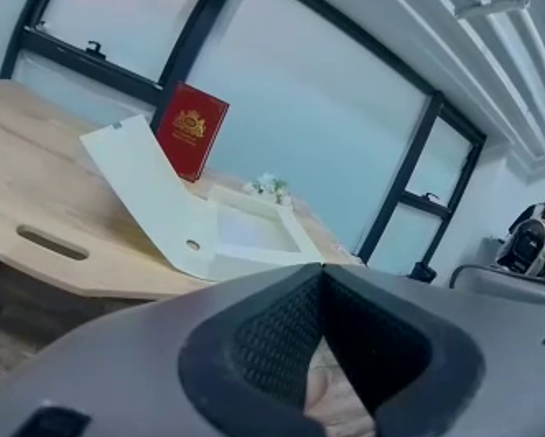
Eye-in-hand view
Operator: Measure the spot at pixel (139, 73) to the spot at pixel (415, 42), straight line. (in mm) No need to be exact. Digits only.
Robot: 1541
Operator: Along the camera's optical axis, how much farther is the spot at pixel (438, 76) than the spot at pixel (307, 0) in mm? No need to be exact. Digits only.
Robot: 232
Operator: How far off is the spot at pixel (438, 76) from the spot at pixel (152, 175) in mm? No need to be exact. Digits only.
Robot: 1782
